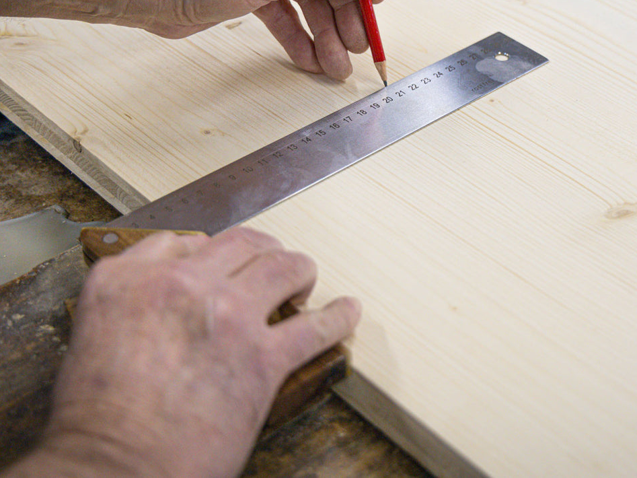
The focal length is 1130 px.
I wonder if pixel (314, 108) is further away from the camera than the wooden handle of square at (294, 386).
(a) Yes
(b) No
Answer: a
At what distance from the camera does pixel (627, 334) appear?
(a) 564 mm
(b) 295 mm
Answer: a
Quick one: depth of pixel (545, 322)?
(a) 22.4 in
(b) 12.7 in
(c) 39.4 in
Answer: a
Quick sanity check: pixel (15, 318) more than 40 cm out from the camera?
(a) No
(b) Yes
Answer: b
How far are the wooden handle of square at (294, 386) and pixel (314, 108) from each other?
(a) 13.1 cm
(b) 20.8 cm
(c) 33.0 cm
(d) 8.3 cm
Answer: b
